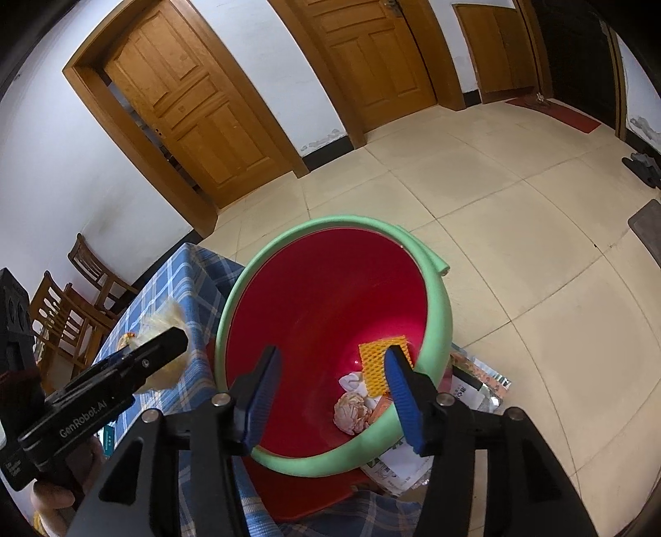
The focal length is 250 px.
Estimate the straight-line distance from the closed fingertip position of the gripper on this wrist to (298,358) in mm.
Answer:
259

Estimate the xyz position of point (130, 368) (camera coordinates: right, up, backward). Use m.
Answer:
(-0.112, -0.045, -0.103)

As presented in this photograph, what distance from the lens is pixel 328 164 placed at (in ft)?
5.30

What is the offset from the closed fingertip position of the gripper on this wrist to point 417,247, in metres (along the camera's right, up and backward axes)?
(0.067, 0.068, -0.063)

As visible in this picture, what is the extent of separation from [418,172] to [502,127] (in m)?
0.77

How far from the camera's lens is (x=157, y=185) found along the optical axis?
142.4cm

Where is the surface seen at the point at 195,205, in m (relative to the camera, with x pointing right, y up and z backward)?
(-1.084, 0.651, -1.739)

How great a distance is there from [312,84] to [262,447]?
5.667 feet

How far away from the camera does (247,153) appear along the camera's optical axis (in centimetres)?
168.0

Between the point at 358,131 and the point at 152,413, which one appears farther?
the point at 358,131

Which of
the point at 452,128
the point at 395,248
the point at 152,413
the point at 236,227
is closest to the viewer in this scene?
the point at 152,413

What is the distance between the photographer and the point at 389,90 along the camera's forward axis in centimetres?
147.7

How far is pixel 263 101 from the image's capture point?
1.22 meters

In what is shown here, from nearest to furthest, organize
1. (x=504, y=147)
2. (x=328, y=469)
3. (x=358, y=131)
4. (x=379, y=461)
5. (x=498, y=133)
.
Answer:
(x=328, y=469) → (x=379, y=461) → (x=504, y=147) → (x=498, y=133) → (x=358, y=131)

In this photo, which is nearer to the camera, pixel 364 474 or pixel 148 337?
pixel 148 337

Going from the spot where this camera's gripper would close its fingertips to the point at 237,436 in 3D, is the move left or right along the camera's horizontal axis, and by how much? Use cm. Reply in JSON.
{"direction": "left", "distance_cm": 2.9}

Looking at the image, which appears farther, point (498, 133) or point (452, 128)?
point (452, 128)

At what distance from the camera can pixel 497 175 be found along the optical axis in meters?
0.91

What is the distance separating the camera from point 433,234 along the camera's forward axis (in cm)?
89.2

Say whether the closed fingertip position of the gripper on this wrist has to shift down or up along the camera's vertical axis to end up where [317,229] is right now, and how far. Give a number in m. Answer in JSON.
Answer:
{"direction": "up", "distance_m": 0.100}

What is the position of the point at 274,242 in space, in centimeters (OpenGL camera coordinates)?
(-6.7, 5.2, -29.0)

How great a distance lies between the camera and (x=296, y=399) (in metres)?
0.34

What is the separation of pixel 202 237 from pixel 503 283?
202.3 centimetres

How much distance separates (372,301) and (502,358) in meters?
0.47

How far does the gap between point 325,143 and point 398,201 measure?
81.6cm

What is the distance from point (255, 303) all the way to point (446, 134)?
1596 millimetres

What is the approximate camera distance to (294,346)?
36.7cm
